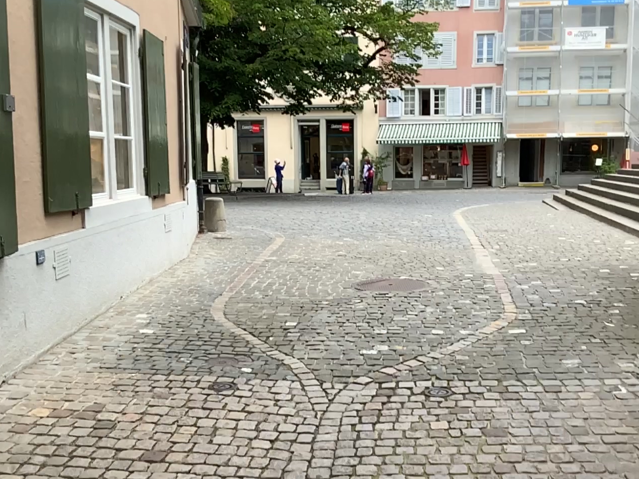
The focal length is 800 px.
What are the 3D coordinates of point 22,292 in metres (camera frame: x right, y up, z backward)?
(-1.66, -0.30, -4.54)

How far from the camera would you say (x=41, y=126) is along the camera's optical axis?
4.97 m

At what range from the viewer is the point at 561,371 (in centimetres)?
471

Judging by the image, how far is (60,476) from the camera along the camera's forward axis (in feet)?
10.9

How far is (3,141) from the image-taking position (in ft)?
13.8

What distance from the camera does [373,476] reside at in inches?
132

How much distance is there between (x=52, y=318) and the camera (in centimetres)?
491

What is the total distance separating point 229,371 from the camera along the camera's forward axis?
15.9 feet

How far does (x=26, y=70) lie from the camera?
185 inches

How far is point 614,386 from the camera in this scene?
440 cm

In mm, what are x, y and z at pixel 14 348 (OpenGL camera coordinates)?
(-1663, -599, -4424)

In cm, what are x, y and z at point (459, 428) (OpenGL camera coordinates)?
(68, -92, -388)

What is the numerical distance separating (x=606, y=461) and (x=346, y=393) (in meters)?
1.53
